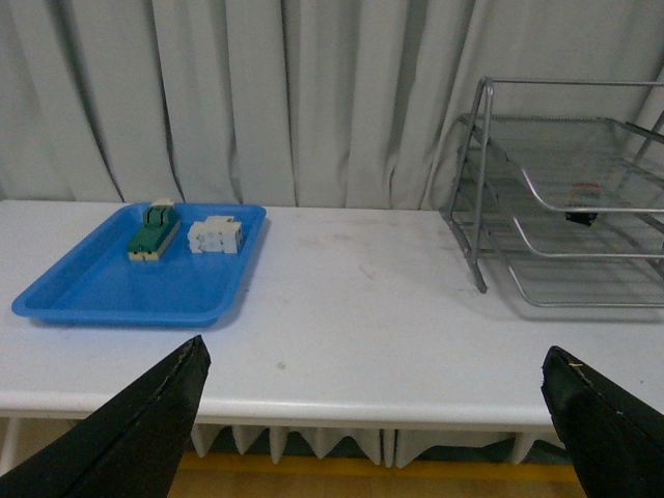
Q: Suppose a robot drags the white breaker a little to the right. Relative to the image, is that toward the centre or away from the centre?
A: toward the centre
Q: To spot the white breaker near the end of an edge-to-edge sweep of the photo, should the sweep begin at the right or left edge?
A: right
